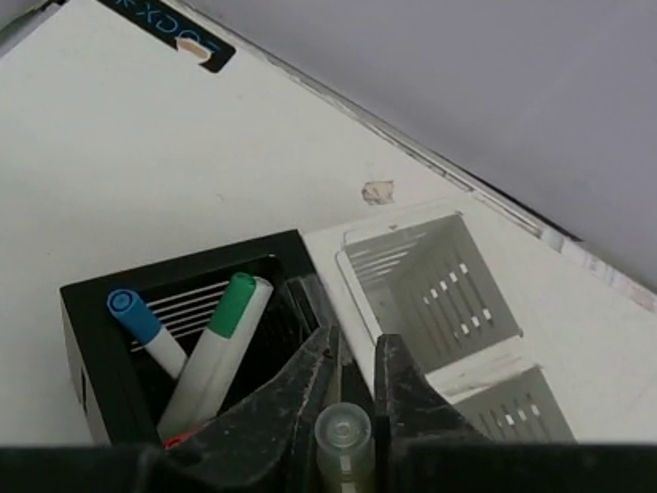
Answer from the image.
1. What is the distance between the camera and the surface at [568, 140], in cm?
Depth: 48.9 cm.
2. Say the depth of the surface at [261, 42]. Use cm.
Roughly 54.0 cm from the viewpoint.
3. From the camera's point of view, is the surface at [298, 123] more than 30 cm away?
Yes.
4. Tell me which of the surface at [19, 91] and the surface at [602, 328] is more distant from the lens.
Probably the surface at [602, 328].
5. Does the surface at [530, 275] fall at a range of less than 120 cm from the camera?
Yes.
6. Compute the depth of the surface at [645, 38] in camera coordinates. Use cm.
Its depth is about 39.9 cm.
7. Could you work out the distance between the surface at [261, 42] and the surface at [19, 91], in cm?
Estimated: 19.4 cm.
